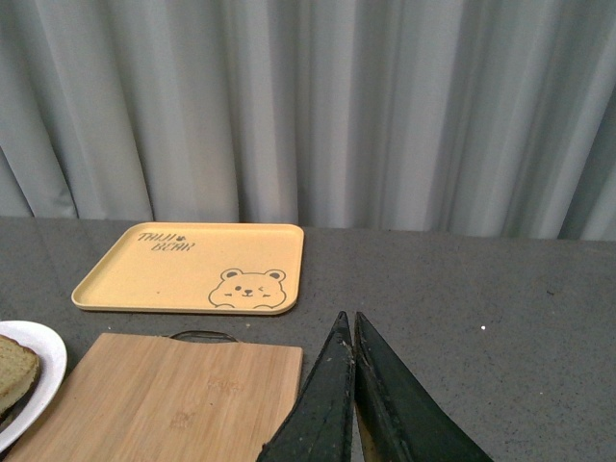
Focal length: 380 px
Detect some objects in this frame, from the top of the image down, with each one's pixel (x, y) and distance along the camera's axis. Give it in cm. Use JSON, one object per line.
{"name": "gray curtain", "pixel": [488, 117], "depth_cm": 61.3}
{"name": "yellow tray", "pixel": [158, 267], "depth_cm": 60.3}
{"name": "white plate", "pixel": [49, 346], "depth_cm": 41.8}
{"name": "brown bread slice", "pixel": [19, 365], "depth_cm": 38.0}
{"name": "wooden cutting board", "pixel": [131, 397], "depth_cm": 38.2}

